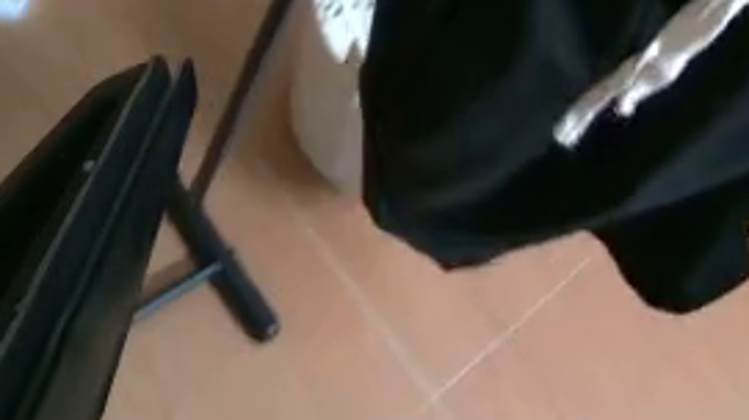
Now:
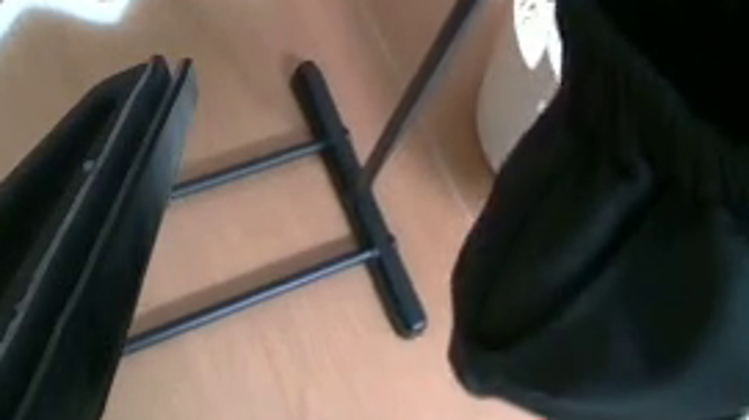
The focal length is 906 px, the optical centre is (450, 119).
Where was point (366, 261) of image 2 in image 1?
[209, 276]
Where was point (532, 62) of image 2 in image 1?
[342, 55]
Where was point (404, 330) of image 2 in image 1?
[259, 334]
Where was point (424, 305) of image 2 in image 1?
[274, 308]
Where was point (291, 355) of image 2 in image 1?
[149, 384]
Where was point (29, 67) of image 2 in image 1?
out of view
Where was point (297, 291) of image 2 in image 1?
[143, 321]
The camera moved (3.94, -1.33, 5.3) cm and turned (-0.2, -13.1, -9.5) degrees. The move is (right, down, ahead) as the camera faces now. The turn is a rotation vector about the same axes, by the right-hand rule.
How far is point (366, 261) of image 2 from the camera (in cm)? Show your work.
Match in image 1: (209, 276)
Lens distortion: small
Corrected for the turn = (209, 276) rotated by (0.2, 13.1, 9.5) degrees = (399, 244)
Parallax in x = 399 - 366 = 33 px
Pixels from centre = 399 - 450 = -51 px
Depth = (focal length * move right - pixels from centre * move ahead) / parallax = (906 * 3.94 - (-51) * 5.3) / 33 = (3569.64 - (-270.3)) / 33 = 3839.94 / 33 = 116.4 cm
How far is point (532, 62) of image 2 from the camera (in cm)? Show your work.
Match in image 1: (342, 55)
Lens distortion: small
Corrected for the turn = (342, 55) rotated by (0.2, 13.1, 9.5) degrees = (561, 52)
Parallax in x = 561 - 532 = 29 px
Pixels from centre = 561 - 450 = 111 px
Depth = (focal length * move right - pixels from centre * move ahead) / parallax = (906 * 3.94 - 111 * 5.3) / 29 = (3569.64 - 588.3) / 29 = 2981.34 / 29 = 102.8 cm
